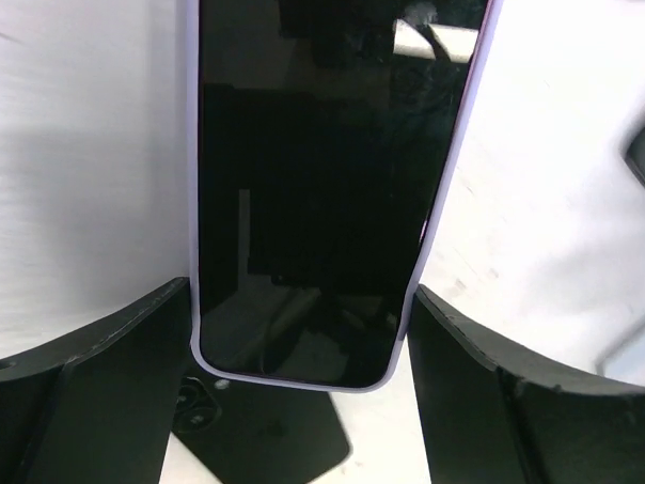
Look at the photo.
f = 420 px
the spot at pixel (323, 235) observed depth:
0.124 meters
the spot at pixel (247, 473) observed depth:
0.231 meters
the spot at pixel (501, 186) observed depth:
0.204 meters
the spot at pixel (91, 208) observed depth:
0.125 meters
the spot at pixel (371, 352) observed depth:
0.145 meters
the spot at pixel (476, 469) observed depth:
0.082 meters
